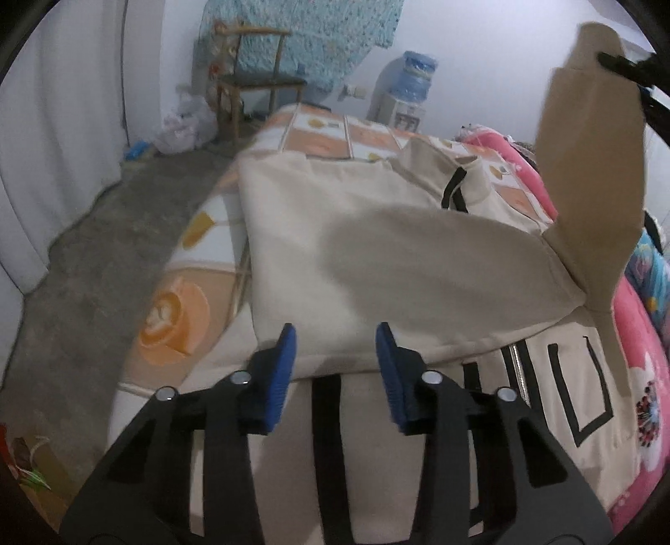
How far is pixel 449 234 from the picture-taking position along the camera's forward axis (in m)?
0.23

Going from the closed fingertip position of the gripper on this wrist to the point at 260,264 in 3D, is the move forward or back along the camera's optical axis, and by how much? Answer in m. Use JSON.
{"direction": "forward", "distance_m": 0.022}

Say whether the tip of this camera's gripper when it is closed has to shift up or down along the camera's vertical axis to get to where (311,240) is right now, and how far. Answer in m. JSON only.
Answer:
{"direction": "up", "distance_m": 0.054}

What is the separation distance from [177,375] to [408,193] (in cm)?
27.9

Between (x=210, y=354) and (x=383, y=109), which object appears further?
(x=383, y=109)

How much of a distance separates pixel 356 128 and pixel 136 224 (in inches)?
34.67

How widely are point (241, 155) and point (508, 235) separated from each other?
338mm

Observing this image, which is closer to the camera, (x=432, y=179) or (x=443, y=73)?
(x=432, y=179)

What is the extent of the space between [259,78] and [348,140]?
1103 mm

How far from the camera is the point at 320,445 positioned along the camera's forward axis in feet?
0.34

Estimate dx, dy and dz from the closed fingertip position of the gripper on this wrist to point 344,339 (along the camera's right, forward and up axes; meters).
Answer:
(0.004, 0.007, -0.004)

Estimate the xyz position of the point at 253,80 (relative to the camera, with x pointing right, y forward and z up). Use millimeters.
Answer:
(-410, 984, 919)

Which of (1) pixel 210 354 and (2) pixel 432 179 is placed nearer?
(1) pixel 210 354

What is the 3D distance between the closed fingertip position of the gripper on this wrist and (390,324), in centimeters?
3.9

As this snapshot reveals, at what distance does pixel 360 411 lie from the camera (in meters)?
0.12

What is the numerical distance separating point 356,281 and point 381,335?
6.4 centimetres

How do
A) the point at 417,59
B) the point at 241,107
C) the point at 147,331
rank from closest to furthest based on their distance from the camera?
the point at 147,331 → the point at 417,59 → the point at 241,107

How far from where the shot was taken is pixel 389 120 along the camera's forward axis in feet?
5.29

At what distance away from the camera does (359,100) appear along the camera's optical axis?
5.436ft

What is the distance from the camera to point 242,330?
12.5 cm

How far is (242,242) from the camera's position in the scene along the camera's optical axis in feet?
0.60

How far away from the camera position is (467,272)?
203 millimetres

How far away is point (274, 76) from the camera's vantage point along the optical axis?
1.10 m

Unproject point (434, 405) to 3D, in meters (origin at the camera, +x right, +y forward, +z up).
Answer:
(0.030, 0.066, -0.041)

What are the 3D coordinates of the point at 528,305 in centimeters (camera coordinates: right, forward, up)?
(18.4, 19.7, -3.6)

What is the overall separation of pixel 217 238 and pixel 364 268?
11.3 centimetres

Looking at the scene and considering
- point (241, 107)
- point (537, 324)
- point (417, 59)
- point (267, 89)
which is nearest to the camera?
point (537, 324)
